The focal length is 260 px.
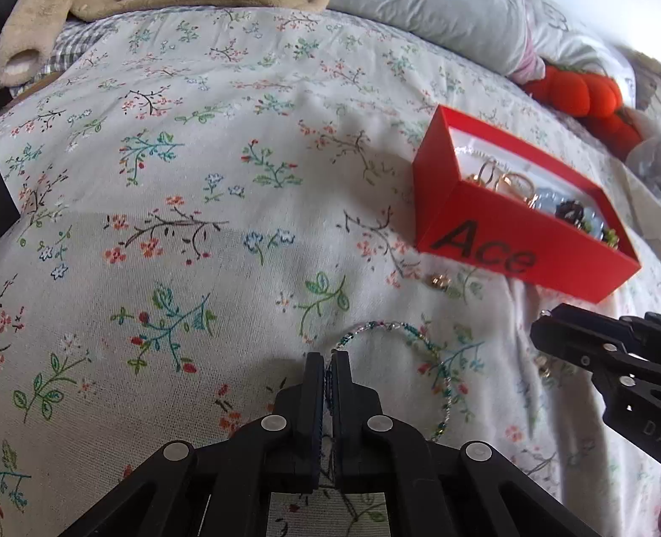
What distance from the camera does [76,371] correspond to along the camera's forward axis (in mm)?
86

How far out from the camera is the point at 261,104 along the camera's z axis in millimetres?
227

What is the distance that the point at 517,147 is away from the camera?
0.648ft

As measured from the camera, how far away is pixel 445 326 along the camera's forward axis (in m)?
0.15

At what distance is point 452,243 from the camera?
0.564 feet

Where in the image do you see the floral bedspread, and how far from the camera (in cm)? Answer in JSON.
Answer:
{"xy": [203, 182], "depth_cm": 16.1}

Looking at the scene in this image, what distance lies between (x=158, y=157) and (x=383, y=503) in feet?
0.71

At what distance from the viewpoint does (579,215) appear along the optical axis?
164 mm

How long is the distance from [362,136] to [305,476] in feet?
0.76

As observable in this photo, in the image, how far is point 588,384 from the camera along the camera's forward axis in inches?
5.46

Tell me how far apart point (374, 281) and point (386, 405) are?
61mm

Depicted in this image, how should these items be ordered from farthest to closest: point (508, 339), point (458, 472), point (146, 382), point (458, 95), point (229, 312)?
point (458, 95) → point (508, 339) → point (229, 312) → point (146, 382) → point (458, 472)

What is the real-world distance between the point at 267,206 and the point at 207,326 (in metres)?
0.07

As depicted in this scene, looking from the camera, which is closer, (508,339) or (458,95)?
(508,339)

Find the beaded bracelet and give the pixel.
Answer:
(431,363)

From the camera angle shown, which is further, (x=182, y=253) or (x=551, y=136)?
(x=551, y=136)

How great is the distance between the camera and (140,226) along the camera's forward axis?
0.435 feet

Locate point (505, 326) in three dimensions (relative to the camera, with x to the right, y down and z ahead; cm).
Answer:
(10.4, 3.4, 16.1)

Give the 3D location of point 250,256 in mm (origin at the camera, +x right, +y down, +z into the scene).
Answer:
(-37, -6, 140)
